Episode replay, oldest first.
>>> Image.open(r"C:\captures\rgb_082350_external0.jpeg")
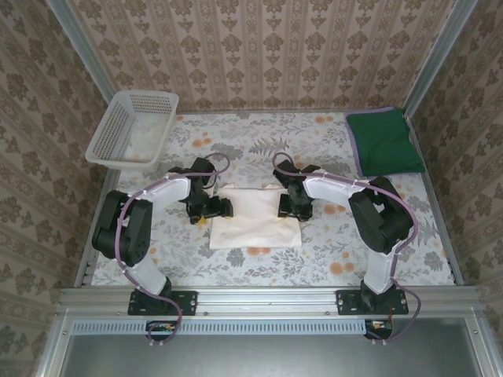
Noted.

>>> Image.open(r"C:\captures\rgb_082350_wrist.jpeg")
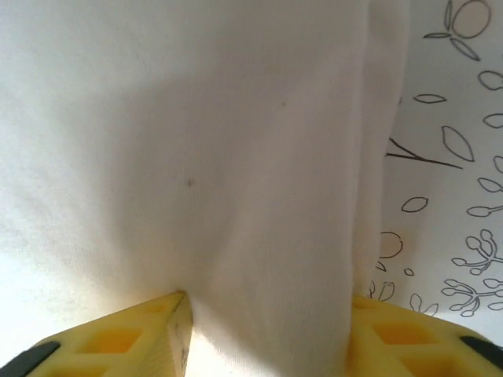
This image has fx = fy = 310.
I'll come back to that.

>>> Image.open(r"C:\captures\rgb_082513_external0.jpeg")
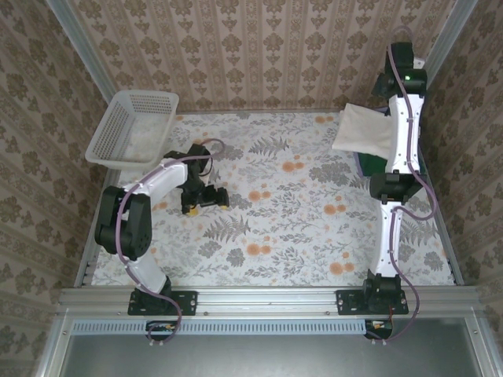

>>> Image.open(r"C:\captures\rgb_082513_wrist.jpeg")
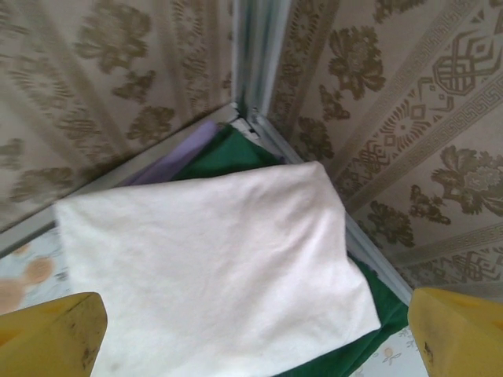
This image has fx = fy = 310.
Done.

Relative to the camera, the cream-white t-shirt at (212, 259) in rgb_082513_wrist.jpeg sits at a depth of 0.30 m.
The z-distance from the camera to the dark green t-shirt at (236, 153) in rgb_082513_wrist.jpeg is 0.35 m.
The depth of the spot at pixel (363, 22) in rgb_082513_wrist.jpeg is 0.24 m.
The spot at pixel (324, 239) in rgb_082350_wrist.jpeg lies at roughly 0.08 m from the camera.
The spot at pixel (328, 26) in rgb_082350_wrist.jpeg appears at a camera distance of 0.06 m.
